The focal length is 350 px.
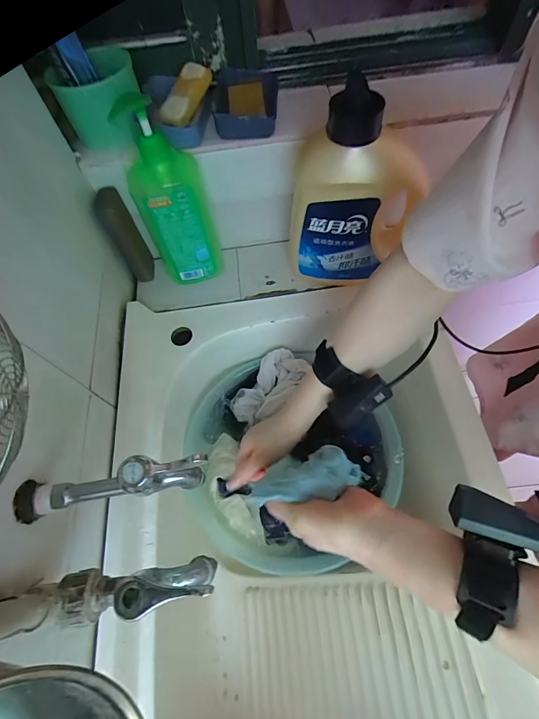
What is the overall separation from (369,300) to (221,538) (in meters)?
0.377

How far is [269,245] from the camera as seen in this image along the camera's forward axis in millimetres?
615

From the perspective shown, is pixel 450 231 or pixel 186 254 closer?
pixel 450 231

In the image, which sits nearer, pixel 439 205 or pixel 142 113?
pixel 439 205

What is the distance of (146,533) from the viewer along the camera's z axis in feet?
1.391

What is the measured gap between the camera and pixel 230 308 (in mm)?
571

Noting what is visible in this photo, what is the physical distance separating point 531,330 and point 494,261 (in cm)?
36.0

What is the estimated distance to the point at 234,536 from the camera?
19.55 inches

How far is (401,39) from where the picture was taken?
0.507 m

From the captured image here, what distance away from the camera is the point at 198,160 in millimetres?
467

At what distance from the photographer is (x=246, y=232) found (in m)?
0.592

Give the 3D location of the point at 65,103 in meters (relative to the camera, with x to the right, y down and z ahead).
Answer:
(-0.245, -0.306, 0.417)

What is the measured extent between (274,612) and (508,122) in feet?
1.903

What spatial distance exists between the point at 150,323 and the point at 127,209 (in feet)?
0.563

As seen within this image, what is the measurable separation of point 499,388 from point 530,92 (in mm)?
562

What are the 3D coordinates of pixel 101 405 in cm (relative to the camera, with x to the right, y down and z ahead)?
(-20.8, 5.6, 43.1)

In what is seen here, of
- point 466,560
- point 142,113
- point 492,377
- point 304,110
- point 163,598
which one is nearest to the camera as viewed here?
point 163,598

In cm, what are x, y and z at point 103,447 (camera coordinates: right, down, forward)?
(-20.2, 10.8, 42.4)

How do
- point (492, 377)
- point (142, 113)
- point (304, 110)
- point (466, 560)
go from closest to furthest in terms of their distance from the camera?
1. point (466, 560)
2. point (142, 113)
3. point (304, 110)
4. point (492, 377)

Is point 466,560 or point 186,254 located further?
point 186,254

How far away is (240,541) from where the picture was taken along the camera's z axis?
49.4 cm

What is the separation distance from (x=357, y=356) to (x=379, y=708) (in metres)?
0.387

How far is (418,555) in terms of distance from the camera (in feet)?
0.927
